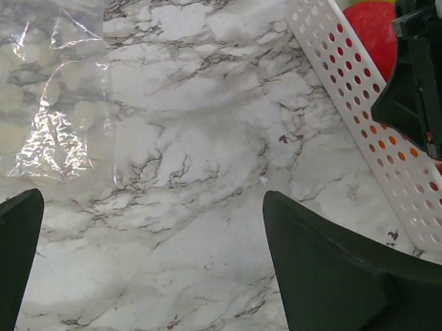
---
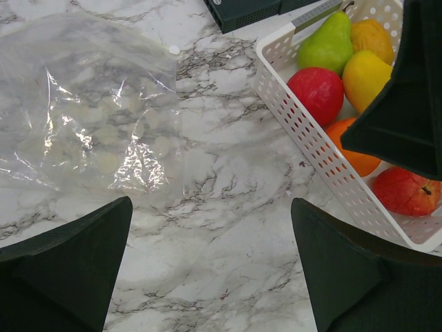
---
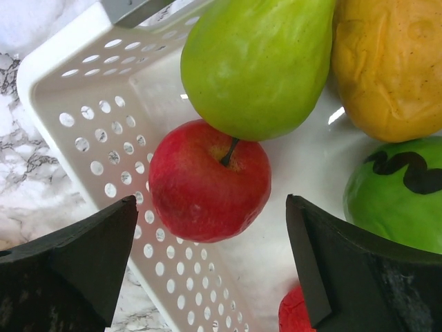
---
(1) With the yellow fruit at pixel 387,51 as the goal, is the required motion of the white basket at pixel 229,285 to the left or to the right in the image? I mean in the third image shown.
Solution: right
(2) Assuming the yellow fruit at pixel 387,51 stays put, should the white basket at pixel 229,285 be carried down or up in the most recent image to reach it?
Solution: up
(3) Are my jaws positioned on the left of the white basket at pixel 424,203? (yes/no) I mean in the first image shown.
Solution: Yes
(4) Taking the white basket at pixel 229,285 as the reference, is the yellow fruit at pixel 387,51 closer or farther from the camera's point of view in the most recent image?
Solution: closer
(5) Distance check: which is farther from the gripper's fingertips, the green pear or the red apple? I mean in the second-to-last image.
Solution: green pear
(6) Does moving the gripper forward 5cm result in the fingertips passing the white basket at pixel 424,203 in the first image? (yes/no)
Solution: No
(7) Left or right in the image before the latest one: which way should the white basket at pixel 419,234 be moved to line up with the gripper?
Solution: left
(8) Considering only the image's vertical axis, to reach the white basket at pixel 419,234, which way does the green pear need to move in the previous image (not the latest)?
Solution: down
